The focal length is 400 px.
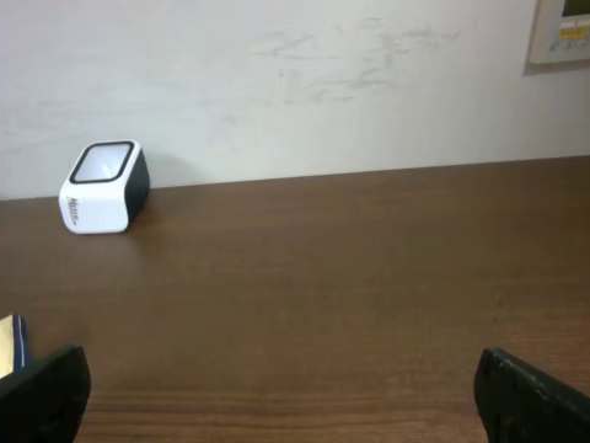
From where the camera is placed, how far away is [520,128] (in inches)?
23.55

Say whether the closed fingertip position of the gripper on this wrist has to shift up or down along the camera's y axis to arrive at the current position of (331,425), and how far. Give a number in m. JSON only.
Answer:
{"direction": "down", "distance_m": 0.099}

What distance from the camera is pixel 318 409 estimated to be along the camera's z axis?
27.3cm

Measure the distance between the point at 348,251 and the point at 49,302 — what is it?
317 millimetres

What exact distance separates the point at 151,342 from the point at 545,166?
582 millimetres

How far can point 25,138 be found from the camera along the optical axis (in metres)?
0.594

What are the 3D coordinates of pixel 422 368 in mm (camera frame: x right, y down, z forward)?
(94, 109, 298)

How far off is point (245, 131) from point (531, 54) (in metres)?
0.408

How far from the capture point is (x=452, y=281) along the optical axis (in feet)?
1.254

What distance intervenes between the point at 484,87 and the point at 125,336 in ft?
1.816

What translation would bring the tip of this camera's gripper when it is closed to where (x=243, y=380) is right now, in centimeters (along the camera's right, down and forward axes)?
(-3.5, 8.5, 20.4)

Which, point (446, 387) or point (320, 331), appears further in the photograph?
point (320, 331)

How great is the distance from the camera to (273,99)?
1.872ft

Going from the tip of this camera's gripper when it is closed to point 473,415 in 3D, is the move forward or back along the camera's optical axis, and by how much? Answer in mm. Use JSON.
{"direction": "forward", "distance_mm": 167}

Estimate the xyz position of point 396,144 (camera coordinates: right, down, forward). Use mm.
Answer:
(153, -116, 608)

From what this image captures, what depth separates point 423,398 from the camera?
10.88 inches

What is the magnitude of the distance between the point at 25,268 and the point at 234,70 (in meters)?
0.366

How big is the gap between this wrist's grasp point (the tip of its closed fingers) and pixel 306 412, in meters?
0.202

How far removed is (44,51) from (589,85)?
29.95 inches

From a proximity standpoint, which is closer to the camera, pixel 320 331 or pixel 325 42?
pixel 320 331

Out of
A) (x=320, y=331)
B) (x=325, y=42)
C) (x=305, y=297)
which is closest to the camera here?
(x=320, y=331)

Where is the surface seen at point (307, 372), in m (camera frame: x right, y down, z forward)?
(0.010, 0.114, 0.302)

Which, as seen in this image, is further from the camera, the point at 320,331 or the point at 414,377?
the point at 320,331

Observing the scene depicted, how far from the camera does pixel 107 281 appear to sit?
1.384ft

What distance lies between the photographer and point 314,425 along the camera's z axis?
263 millimetres

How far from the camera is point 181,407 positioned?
28.1cm

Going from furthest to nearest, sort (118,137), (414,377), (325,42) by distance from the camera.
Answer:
(118,137) > (325,42) > (414,377)
